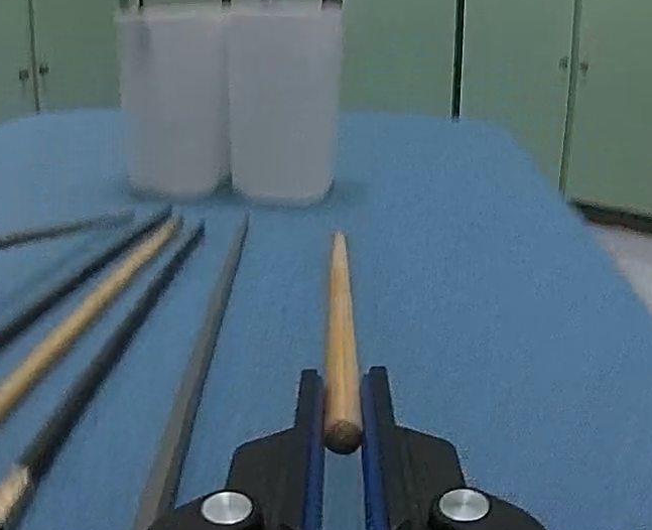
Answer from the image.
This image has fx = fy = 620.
Estimate the camera's range to the spot at column 646, row 70. I need it in mm. Just the number.
1535
Tell me how far into the scene the spot at column 298, row 196 sits, measured from the camera. I need it in mm. Just the number.
397
the camera and the spot at column 430, row 196 less than 200 mm apart? (Y/N)
N
between the spot at column 32, row 309 and the spot at column 110, row 101 which is further from camera
spot at column 110, row 101
